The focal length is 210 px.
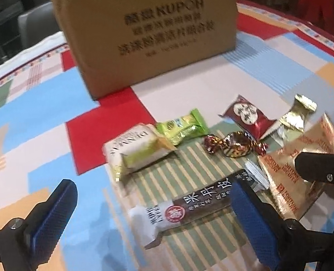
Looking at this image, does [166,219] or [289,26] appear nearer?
[166,219]

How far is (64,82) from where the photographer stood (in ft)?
0.986

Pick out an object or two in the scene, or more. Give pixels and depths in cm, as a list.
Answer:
- tablecloth [5,165]: 19.9 cm
- dark snack bar [196,205]: 13.7 cm

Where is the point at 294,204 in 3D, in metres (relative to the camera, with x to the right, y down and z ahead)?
(0.095, 0.052, 0.125)

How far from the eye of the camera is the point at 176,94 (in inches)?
9.49

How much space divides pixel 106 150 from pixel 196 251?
111 millimetres

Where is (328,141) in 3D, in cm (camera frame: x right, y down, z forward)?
(13.2, 0.6, 12.8)

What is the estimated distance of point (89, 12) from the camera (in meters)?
0.170

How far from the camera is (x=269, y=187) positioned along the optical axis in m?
0.144

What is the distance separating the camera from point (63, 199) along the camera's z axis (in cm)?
9.2

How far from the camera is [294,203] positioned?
0.125m

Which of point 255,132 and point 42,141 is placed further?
point 42,141

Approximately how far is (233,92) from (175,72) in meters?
0.086

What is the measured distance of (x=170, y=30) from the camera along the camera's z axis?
22.5cm

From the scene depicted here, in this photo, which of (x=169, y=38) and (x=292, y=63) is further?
(x=292, y=63)

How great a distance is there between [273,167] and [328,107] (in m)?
0.141

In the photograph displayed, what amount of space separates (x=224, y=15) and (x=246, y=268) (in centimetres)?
28.5

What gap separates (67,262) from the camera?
0.418ft
